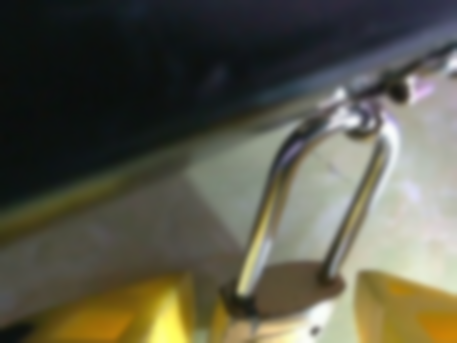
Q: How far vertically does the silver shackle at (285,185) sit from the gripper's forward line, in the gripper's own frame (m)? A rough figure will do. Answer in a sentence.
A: The up/down offset of the silver shackle at (285,185) from the tool axis, in the gripper's frame, is 0.03 m up.
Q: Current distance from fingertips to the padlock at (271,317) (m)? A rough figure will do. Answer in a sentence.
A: The separation between the fingertips and the padlock at (271,317) measures 0.02 m.
